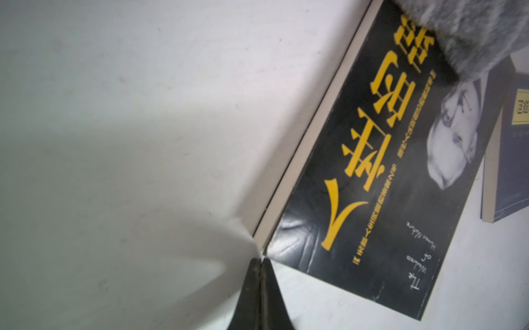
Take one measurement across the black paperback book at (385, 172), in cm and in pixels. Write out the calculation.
Real size ~ 15.7 cm
Edge pixels: (338, 286), (439, 47)
Size in pixels = sqrt((439 - 338)**2 + (286 - 47)**2) = 259 px
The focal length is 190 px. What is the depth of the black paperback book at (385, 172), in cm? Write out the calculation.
Distance = focal length * real size / size in pixels = 190 * 15.7 / 259 = 11.5 cm
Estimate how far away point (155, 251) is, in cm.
8.0
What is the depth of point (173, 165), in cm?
7.9
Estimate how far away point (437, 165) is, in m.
0.13
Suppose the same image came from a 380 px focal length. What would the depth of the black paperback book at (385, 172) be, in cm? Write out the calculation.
Distance = focal length * real size / size in pixels = 380 * 15.7 / 259 = 23.0 cm
